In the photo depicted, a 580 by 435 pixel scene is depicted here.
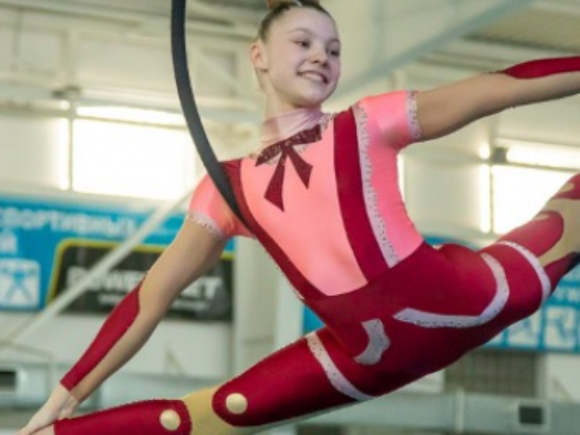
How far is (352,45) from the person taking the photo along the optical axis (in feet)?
56.9

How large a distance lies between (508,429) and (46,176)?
5342 millimetres

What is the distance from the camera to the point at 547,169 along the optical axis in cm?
2092

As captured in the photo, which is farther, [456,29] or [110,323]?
[456,29]

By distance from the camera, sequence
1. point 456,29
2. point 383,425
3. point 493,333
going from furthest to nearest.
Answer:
point 383,425 → point 456,29 → point 493,333

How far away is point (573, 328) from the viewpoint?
20.7 meters

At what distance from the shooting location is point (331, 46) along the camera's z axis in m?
5.13

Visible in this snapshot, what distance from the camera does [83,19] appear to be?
19.0 m

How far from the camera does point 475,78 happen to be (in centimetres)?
484

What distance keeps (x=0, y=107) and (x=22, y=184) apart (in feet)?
2.60

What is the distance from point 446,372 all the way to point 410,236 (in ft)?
51.8

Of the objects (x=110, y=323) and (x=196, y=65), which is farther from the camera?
(x=196, y=65)

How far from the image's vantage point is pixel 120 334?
17.4ft

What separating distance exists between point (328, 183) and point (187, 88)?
1.52 ft

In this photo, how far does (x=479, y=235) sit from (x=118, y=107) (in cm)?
421

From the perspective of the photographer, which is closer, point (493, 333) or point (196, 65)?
point (493, 333)

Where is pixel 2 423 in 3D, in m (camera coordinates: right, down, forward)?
(-2.78, 1.99, 18.20)

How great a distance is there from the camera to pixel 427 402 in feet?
62.0

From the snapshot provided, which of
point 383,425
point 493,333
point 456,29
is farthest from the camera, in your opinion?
point 383,425

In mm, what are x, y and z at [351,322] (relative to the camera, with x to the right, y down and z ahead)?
(159, 273, 4901)

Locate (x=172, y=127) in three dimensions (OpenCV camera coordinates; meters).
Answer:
(-1.20, -0.91, 19.21)

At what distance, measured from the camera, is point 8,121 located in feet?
60.8

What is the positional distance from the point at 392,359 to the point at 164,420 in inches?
26.2
